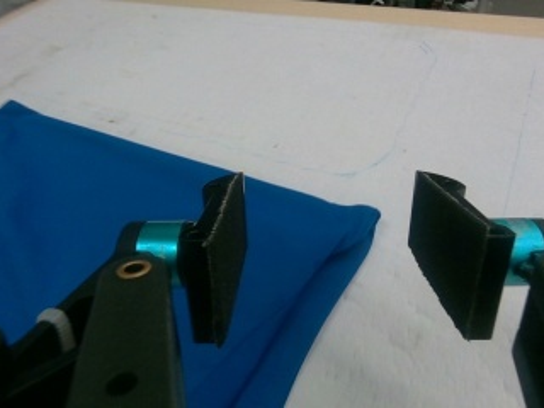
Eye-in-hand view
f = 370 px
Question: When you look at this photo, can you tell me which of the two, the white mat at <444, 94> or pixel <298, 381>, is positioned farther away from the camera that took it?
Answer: The white mat at <444, 94>, I'd say.

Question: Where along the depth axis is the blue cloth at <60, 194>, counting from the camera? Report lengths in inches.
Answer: Roughly 10.2 in from the viewpoint.

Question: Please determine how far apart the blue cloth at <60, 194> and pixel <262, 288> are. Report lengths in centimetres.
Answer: They're about 16.8 cm apart.

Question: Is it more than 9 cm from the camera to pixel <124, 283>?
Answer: no

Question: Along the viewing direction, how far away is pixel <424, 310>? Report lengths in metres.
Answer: 0.166 m, roughly.

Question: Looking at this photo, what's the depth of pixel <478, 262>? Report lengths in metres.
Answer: It's 0.077 m away.

